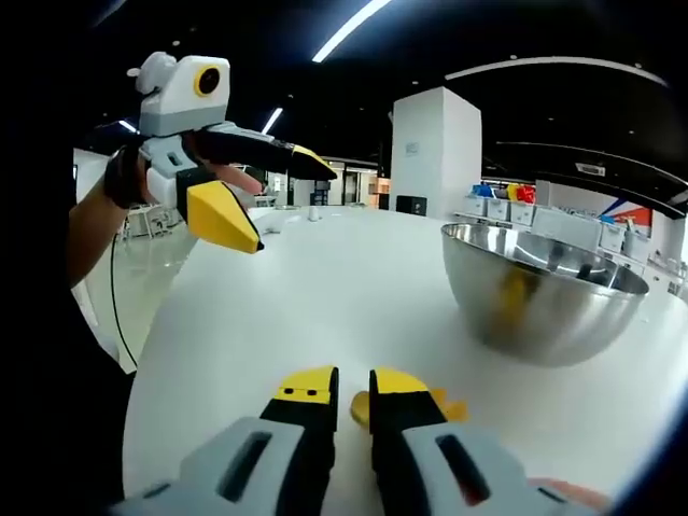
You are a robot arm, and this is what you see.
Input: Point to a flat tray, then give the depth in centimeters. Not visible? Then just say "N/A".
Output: N/A
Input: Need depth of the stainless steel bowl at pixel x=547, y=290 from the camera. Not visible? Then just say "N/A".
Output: 7.0 centimetres
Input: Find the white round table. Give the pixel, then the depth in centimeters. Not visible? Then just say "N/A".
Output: x=322, y=302, 23.4 centimetres
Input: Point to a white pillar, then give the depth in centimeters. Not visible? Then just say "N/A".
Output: x=436, y=150, 246.1 centimetres
